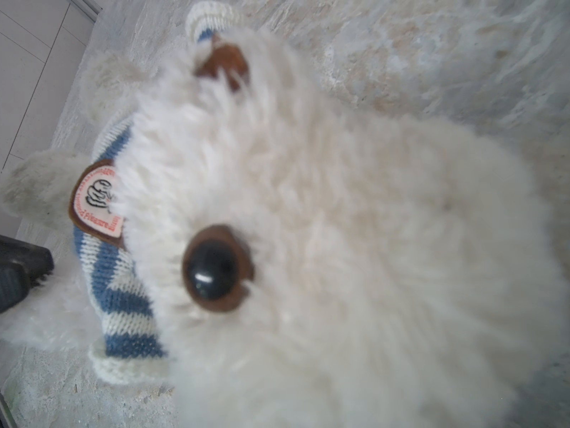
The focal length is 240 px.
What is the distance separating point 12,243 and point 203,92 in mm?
129

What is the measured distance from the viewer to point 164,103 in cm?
6.3

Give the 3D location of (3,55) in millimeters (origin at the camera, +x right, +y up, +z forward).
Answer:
(-581, 309, 444)

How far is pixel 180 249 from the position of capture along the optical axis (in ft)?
0.210

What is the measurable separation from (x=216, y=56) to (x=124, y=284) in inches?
3.35

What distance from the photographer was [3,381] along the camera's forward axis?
28.1cm

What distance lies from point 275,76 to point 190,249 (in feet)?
0.149

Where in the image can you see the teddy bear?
[329,222]

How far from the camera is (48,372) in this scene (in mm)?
239

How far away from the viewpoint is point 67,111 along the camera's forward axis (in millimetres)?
459

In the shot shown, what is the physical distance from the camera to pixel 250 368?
0.059 m

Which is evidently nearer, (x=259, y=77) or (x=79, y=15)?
(x=259, y=77)

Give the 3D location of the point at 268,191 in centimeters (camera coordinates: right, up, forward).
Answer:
(-0.5, 0.5, 6.1)

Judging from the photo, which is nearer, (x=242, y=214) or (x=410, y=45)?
(x=242, y=214)

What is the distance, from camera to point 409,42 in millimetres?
170

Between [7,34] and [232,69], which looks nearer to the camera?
[232,69]

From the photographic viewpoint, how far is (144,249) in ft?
0.230
